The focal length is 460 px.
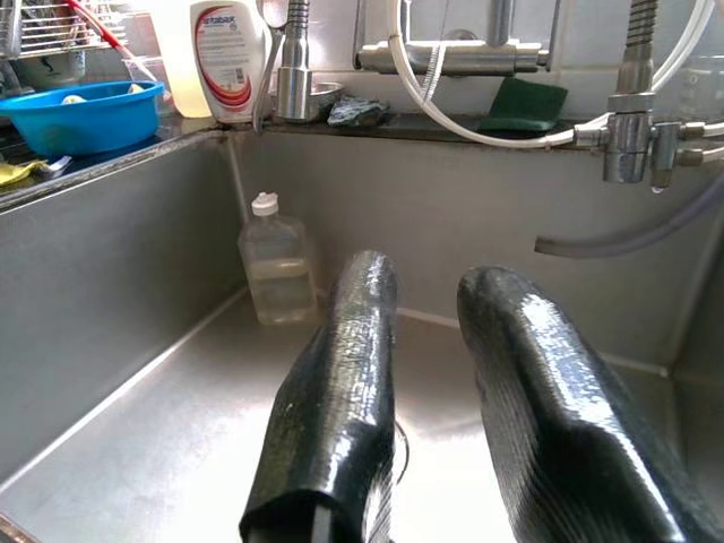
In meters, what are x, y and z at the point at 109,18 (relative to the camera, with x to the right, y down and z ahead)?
(-0.329, -0.316, 0.584)

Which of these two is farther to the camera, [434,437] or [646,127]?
[434,437]

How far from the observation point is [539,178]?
1.343ft

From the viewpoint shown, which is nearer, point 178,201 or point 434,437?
point 434,437

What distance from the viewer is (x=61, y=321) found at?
1.342ft

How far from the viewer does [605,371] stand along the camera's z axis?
0.062m

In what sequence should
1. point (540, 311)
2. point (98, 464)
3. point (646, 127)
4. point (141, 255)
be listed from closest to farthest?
point (540, 311)
point (646, 127)
point (98, 464)
point (141, 255)

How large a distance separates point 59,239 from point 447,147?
1.188 feet

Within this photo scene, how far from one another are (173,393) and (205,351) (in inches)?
2.59

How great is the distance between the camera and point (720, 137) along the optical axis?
263 millimetres

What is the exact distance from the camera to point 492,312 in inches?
3.01

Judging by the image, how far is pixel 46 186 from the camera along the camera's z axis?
38.8cm

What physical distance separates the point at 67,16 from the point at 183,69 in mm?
147

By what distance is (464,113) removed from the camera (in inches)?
18.01

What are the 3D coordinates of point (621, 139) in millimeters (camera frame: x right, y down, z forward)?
(152, -73, 266)

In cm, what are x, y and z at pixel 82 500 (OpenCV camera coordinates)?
(-23.5, 19.9, 37.6)

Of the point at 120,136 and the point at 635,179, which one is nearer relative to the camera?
the point at 635,179

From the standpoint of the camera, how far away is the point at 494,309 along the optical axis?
0.250 ft

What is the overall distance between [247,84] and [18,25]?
255 mm

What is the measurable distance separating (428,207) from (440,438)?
227mm

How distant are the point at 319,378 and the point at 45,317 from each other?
1.422ft

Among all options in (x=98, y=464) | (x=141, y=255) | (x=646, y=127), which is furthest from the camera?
(x=141, y=255)

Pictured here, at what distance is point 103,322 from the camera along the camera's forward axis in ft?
1.462
